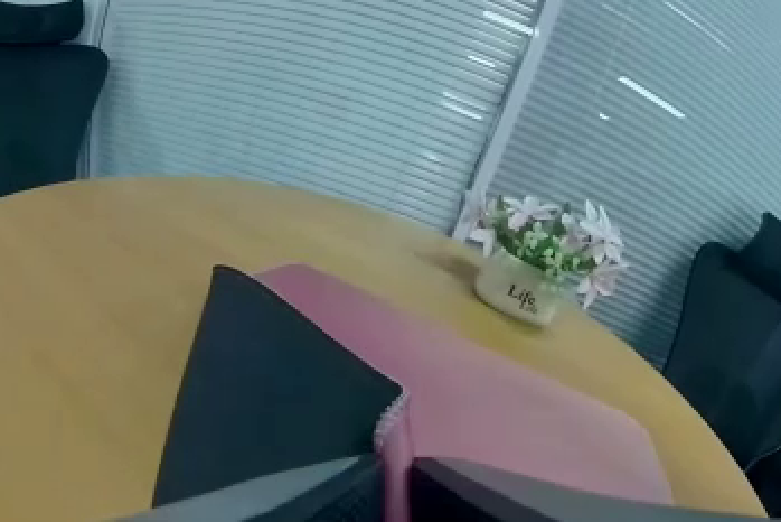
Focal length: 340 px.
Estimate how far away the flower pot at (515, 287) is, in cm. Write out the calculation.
True size ~ 12.3 cm
Opposite edges: (482, 269), (556, 311)
Size in pixels = sqrt((556 - 482)**2 + (311 - 269)**2) = 85 px
Distance from the camera = focal length * true size / size in pixels = 340 * 12.3 / 85 = 49.2 cm
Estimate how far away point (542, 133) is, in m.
0.659
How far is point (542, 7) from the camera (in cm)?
53.2
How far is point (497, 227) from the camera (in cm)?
47.2
